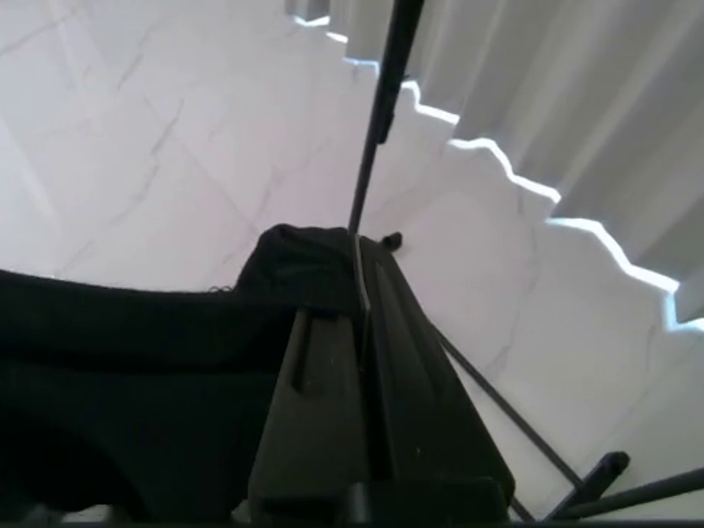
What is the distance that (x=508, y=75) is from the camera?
135.2 cm

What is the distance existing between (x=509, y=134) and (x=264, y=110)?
2.527ft

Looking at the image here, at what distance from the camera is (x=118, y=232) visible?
1.22 m

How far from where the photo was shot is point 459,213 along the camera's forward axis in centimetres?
142.6

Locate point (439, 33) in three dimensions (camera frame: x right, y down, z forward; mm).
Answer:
(256, -688, 1438)

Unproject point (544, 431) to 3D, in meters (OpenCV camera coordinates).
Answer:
(0.431, 0.378, 1.104)

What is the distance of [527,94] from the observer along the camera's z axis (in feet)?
4.37

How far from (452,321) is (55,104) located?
4.524ft

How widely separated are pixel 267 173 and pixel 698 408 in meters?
1.25

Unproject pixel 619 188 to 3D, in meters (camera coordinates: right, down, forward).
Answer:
(0.683, -0.194, 1.277)

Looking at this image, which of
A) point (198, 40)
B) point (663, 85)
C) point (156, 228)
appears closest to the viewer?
point (663, 85)

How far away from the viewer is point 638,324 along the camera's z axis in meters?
1.29

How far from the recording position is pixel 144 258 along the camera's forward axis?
1.19 m

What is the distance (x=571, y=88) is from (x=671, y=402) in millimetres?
796

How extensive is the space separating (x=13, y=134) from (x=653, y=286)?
1.88 m

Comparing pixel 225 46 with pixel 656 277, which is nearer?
pixel 656 277

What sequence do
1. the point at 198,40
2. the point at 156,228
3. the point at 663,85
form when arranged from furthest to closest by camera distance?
the point at 198,40
the point at 156,228
the point at 663,85

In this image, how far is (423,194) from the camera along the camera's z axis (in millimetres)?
1449

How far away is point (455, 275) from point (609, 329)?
0.41 metres

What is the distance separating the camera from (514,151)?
145.4cm

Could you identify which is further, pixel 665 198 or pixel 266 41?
pixel 266 41

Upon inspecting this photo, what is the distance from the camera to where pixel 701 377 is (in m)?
1.23
